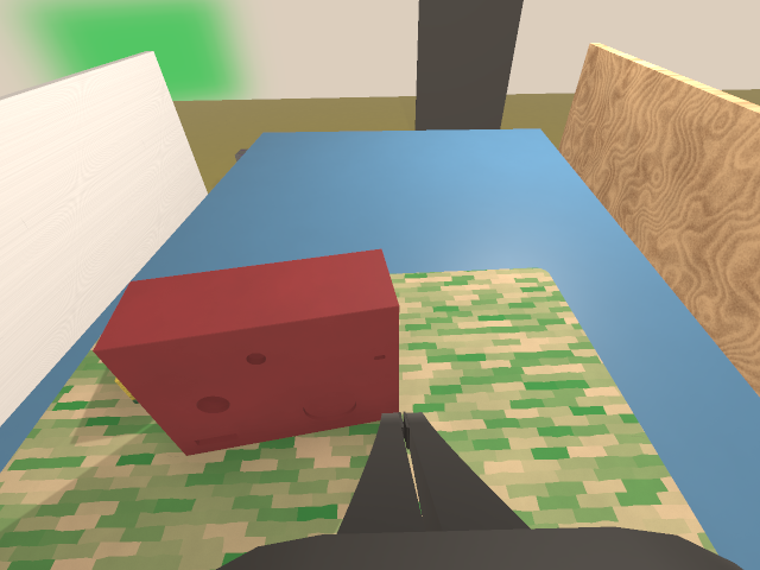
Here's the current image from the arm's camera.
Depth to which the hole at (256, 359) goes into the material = 0.5 cm
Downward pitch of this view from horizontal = 41°
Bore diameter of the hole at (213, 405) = 2.4 cm
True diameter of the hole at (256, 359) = 1.3 cm
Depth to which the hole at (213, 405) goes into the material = 1.0 cm
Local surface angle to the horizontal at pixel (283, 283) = 0°
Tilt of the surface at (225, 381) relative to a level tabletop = 90°
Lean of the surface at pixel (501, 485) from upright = 90°
